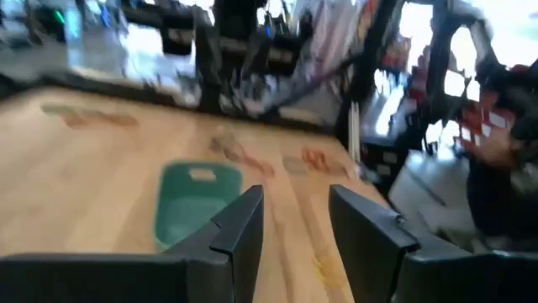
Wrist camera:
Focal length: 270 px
From the tips of the fingers, how far is it to the teal basket located at (200, 185)? Tell me briefly. Something like 11.5 in.
